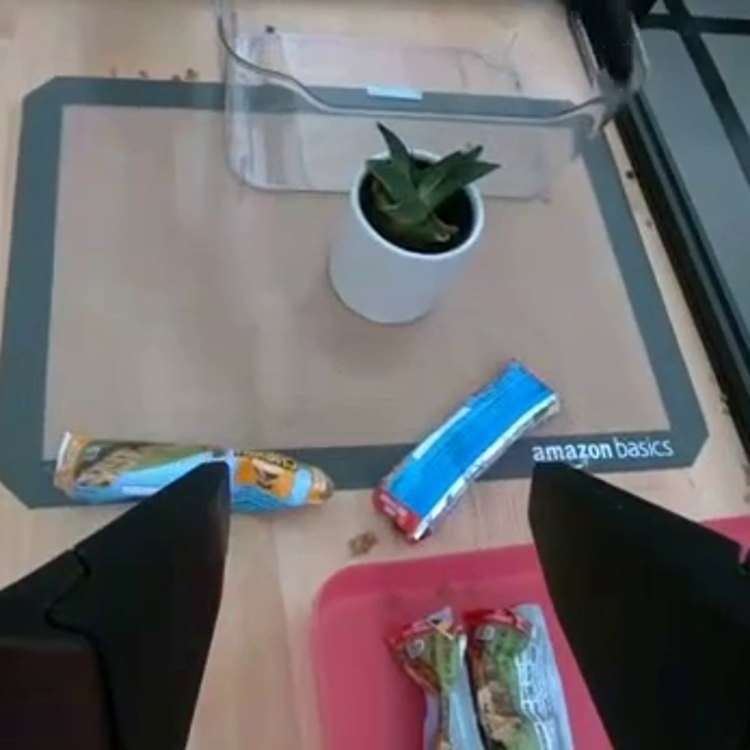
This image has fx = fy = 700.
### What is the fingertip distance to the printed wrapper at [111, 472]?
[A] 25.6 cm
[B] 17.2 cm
A

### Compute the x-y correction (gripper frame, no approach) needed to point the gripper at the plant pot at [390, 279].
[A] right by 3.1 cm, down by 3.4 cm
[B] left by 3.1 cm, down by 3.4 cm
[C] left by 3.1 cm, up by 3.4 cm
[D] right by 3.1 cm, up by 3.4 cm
A

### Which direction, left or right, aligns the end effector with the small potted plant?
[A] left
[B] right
B

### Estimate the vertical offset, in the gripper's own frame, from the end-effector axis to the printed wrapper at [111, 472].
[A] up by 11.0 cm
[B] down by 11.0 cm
B

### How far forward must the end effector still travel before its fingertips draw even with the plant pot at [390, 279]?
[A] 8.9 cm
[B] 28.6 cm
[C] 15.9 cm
B

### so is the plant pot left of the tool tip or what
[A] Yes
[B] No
B

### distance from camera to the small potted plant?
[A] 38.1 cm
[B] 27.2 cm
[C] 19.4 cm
A

